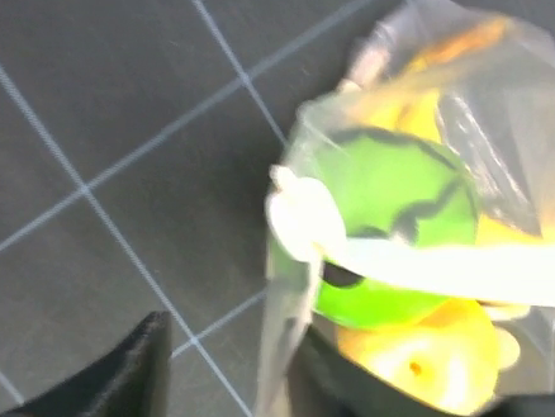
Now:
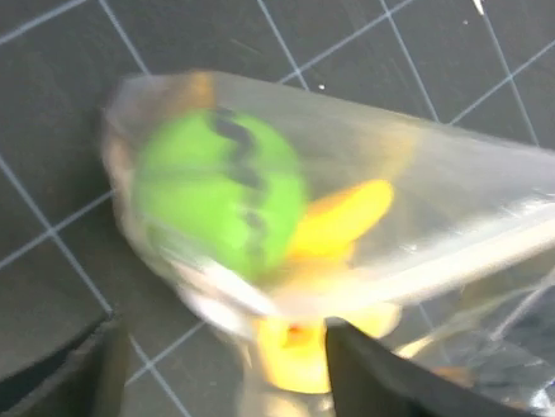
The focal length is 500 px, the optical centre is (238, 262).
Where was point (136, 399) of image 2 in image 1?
[178, 376]
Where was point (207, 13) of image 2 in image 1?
out of view
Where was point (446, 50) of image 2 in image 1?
out of view
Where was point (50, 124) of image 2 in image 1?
[80, 67]
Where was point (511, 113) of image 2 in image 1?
out of view
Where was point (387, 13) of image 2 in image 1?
out of view
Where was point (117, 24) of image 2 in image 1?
out of view
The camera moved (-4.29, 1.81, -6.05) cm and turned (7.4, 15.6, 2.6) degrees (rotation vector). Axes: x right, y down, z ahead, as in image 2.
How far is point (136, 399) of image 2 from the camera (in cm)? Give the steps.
Match in image 1: (178, 376)
Lens distortion: small
Corrected for the turn = (178, 376) rotated by (-7.4, -15.6, -2.6) degrees = (33, 465)
Parallax in x = 33 - 136 = -103 px
Pixels from centre = 33 - 238 = -205 px
Depth = (focal length * move right - pixels from centre * move ahead) / parallax = (500 * (-4.29) - (-205) * (-6.05)) / (-103) = (-2145 - 1240.25) / (-103) = -3385.25 / (-103) = 32.9 cm
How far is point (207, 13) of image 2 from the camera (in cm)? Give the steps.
Match in image 1: out of view, so can't triangulate
Estimated depth ~ 34.1 cm
